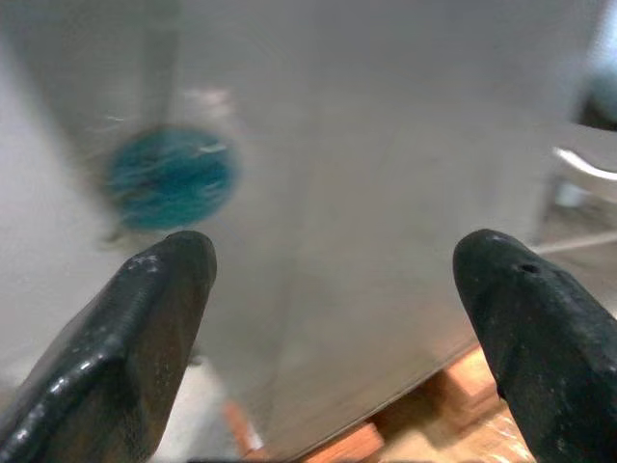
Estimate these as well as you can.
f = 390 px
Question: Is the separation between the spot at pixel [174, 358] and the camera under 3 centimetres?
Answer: no

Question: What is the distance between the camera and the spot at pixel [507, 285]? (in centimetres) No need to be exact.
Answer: 8 centimetres

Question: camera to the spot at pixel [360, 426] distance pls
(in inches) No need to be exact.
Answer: 24 inches

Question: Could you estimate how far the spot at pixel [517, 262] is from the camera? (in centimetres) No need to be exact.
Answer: 8 centimetres

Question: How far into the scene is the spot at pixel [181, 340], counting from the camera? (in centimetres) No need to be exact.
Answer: 8 centimetres

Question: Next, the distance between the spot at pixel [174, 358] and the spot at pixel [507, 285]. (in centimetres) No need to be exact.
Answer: 7 centimetres

